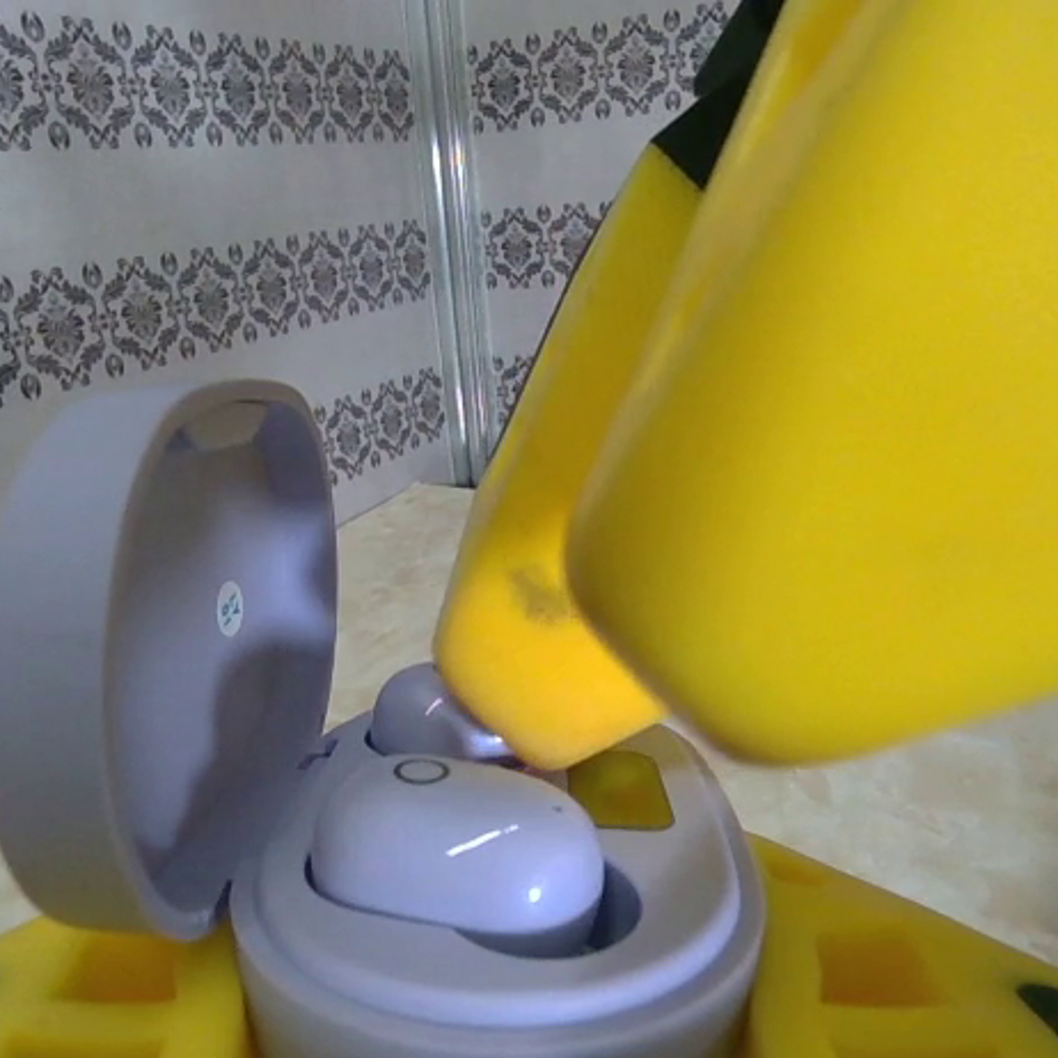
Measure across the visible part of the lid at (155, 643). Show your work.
True size ≈ 3.6 cm
Edge pixels: (155, 390), (155, 930)
Size in the image = 930 − 390 = 540 px
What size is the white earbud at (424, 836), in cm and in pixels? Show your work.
True size ≈ 2.3 cm
Edge pixels: (322, 808), (604, 887)
Size in the image = √((604 − 322)² + (887 − 808)²) = 293 px
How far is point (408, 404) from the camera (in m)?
0.849
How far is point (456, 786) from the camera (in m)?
0.070
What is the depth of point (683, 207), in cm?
9.4
